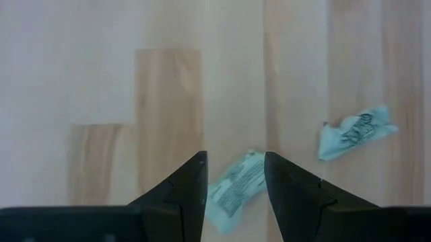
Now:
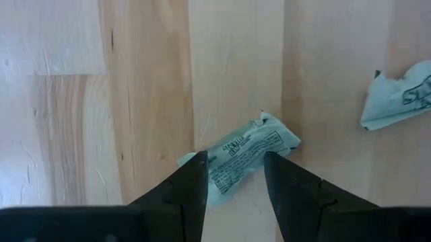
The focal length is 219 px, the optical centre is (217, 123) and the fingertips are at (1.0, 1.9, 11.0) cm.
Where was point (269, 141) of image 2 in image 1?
[257, 168]
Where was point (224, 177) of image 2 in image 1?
[229, 201]
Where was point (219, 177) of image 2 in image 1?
[225, 203]
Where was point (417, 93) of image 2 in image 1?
[348, 136]
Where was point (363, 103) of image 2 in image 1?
[318, 142]
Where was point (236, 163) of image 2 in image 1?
[236, 188]
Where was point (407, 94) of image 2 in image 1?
[343, 137]
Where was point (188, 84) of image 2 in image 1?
[200, 133]
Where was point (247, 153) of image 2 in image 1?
[243, 179]
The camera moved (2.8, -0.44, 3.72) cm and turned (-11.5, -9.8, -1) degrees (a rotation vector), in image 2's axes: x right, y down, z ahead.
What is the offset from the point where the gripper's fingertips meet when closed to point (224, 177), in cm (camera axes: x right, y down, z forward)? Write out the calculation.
Same point in image 1: (229, 201)
Lens distortion: small
With the camera's turn undone = (229, 201) rotated by (11.5, 9.8, 1) degrees = (265, 156)
Disparity in x = 265 - 224 = 41 px
Pixels from centre = 265 - 217 = 48 px
Depth = (focal length * move right - pixels from centre * move ahead) / disparity = (219 * 2.8 - 48 * 3.72) / 41 = (613.2 - 178.56) / 41 = 434.64 / 41 = 10.6 cm
Right of the camera = (x - centre x) * depth / focal length = (224 - 217) * 10.6 / 219 = 0.3 cm
Down from the camera = (y - centre y) * depth / focal length = (177 - 123) * 10.6 / 219 = 2.6 cm
From the fingertips = (right, down, depth) - fingertips = (0.3, 2.6, 10.6) - (1.0, 1.9, 11.0) = (-0.7, 0.7, -0.4) cm
Would the fingertips close on that exact spot? yes
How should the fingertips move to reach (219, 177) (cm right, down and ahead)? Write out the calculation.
Same point in image 1: (225, 203)
Lens distortion: small
With the camera's turn undone = (225, 203) rotated by (11.5, 9.8, 1) degrees = (261, 157)
Disparity in x = 261 - 219 = 42 px
Pixels from centre = 261 - 217 = 44 px
Depth = (focal length * move right - pixels from centre * move ahead) / disparity = (219 * 2.8 - 44 * 3.72) / 42 = (613.2 - 163.68) / 42 = 449.52 / 42 = 10.7 cm
Right of the camera = (x - centre x) * depth / focal length = (219 - 217) * 10.7 / 219 = 0.1 cm
Down from the camera = (y - centre y) * depth / focal length = (177 - 123) * 10.7 / 219 = 2.6 cm
From the fingertips = (right, down, depth) - fingertips = (0.1, 2.6, 10.7) - (1.0, 1.9, 11.0) = (-0.9, 0.7, -0.3) cm
Would the fingertips close on that exact spot? yes
